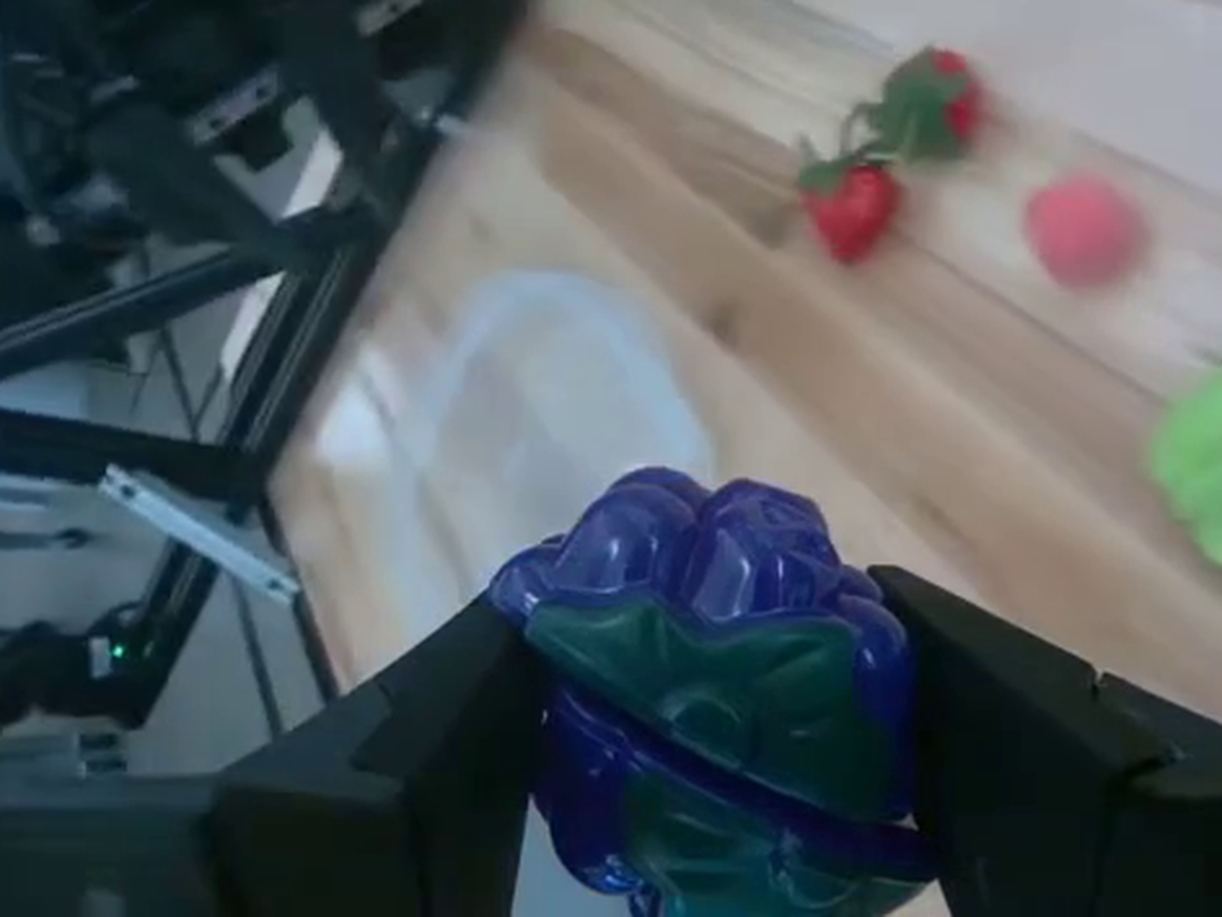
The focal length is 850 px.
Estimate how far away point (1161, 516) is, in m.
0.234
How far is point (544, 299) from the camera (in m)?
0.436
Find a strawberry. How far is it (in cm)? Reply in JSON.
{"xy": [850, 192], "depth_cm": 29.2}
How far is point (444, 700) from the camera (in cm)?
7.1
